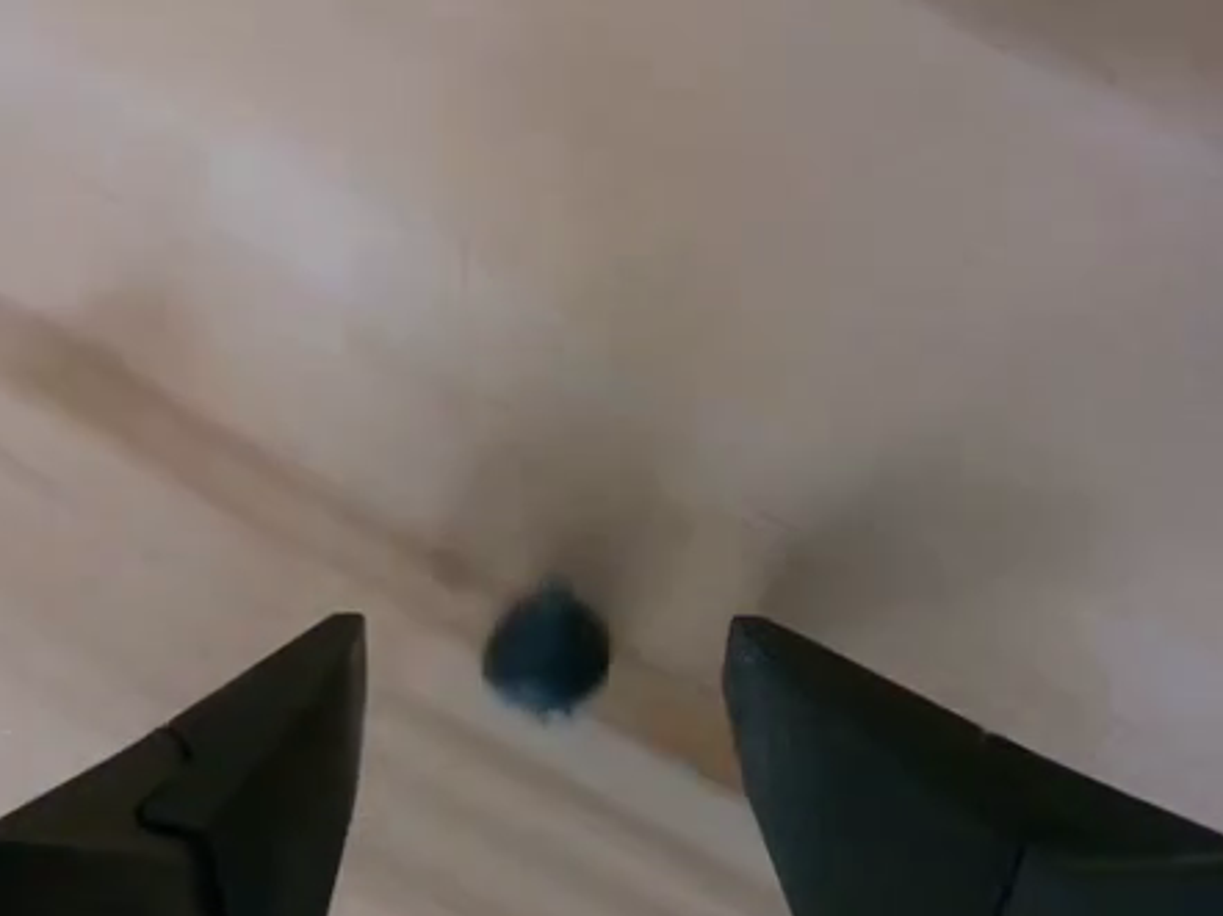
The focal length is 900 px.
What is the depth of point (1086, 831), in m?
0.059
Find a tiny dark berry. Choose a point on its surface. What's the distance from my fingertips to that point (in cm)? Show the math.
Where the fingertips would meet: pixel (566, 663), depth ~ 11.0 cm
Tiny dark berry: pixel (552, 657), depth ~ 10.8 cm
Ahead = object depth - fingertip depth = 10.8 - 11.0 = -0.2 cm
Right of the fingertips ~ -0.2 cm
Down from the fingertips ~ -0.1 cm
Total distance = sqrt(ahead**2 + right**2 + down**2) = sqrt((-0.2)**2 + (-0.2)**2 + (-0.1)**2) = 0.3 cm
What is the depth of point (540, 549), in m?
0.114
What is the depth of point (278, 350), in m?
0.114
